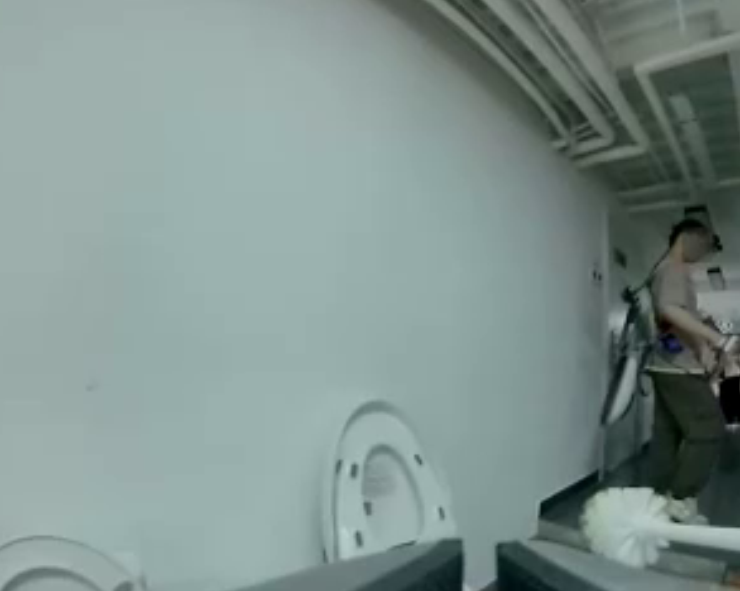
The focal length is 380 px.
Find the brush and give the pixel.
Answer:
(632, 519)

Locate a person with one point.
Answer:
[690,367]

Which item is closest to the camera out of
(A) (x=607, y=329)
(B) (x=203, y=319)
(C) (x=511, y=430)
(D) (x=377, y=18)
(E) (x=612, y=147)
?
(B) (x=203, y=319)

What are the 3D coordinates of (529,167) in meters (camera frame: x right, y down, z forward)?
(0.826, -0.721, 1.932)

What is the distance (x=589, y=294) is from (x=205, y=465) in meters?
2.365

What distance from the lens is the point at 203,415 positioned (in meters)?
0.900

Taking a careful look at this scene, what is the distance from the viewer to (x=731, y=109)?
1.643 meters

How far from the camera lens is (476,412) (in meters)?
1.459

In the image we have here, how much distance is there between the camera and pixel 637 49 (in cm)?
151.5

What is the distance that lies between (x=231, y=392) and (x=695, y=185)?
11.079 feet

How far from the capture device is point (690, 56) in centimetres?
124.5

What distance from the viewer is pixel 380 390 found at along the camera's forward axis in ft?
3.957

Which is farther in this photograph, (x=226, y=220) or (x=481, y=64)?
(x=481, y=64)

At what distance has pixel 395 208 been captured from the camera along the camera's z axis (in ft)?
4.390

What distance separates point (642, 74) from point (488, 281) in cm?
133.0

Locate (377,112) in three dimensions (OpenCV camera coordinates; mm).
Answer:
(5, -646, 1335)

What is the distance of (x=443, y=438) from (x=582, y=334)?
138.2 centimetres

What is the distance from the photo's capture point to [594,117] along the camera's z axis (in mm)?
1857

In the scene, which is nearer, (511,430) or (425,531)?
(425,531)
